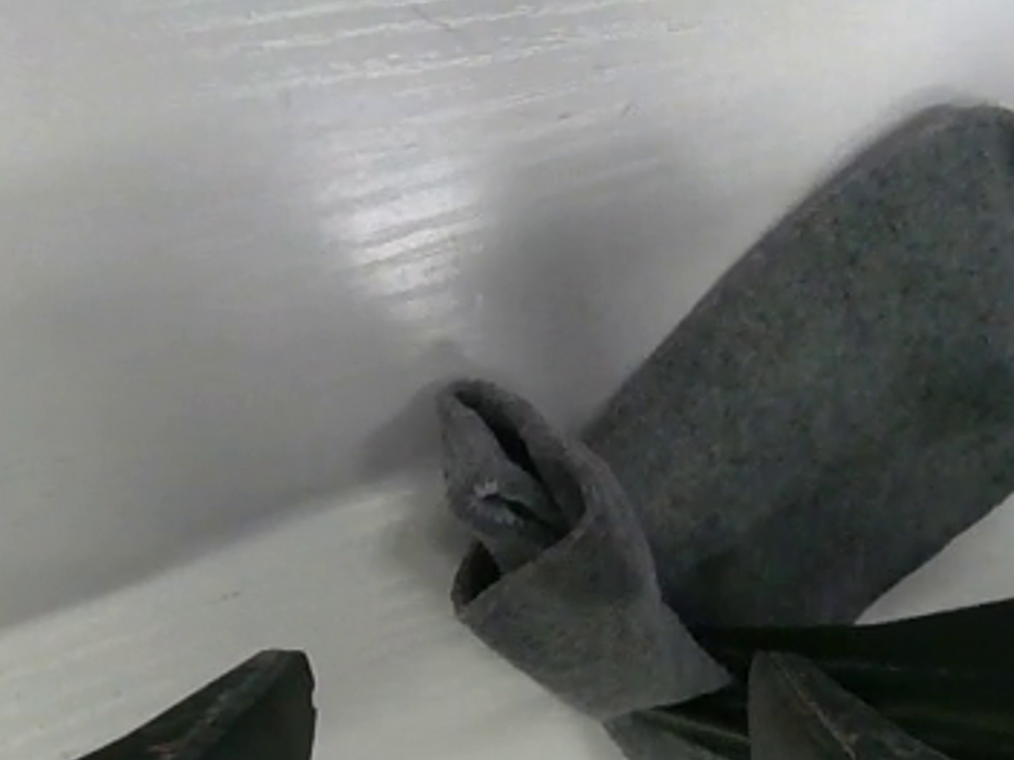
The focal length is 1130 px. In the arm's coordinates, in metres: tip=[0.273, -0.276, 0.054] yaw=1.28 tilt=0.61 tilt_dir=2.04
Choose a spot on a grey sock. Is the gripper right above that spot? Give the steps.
Grey sock: at (894, 356)
Going straight down, the gripper lands at: (415, 540)
Gap right in the image ≈ 0.092 m
Gap up in the image ≈ 0.018 m
Image right, in the arm's axes = (cos(yaw), sin(yaw)) = (cos(1.28), sin(1.28)) = (0.287, 0.958)
Image up, in the arm's axes = (-sin(yaw), cos(yaw)) = (-0.958, 0.287)
Move = gap right × image right + gap up × image up = 0.092 × (0.287, 0.958) + 0.018 × (-0.958, 0.287) = (0.009, 0.093) m
Target = tip + move = (0.273, -0.276) + (0.009, 0.093) = (0.282, -0.183) m
Length of the move = √(0.009² + 0.093²) = 0.093 m
Lined up (within 0.02 m)? 0.093 ≥ 0.02, so no
